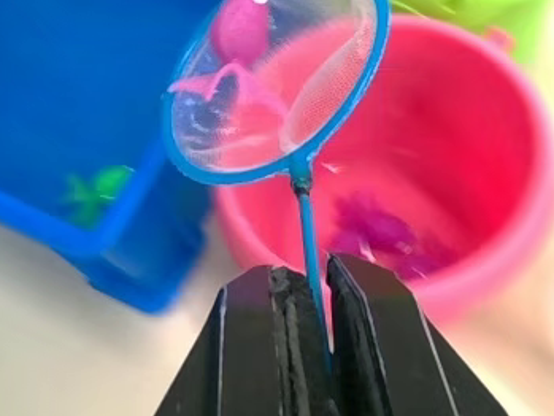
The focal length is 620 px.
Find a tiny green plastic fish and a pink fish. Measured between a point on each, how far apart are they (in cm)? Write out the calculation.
Tiny green plastic fish: pixel (96, 194), depth ≈ 30.9 cm
Pink fish: pixel (240, 27), depth ≈ 18.1 cm
Difference across the image ≈ 8.9 cm
Depth difference = 30.9 - 18.1 = 12.8 cm
Straight-line distance = sqrt(difference across the image^2 + depth difference^2) = sqrt(8.9^2 + 12.8^2) = 15.6 cm
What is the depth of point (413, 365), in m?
0.06
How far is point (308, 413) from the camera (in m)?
0.06
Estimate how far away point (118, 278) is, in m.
0.25
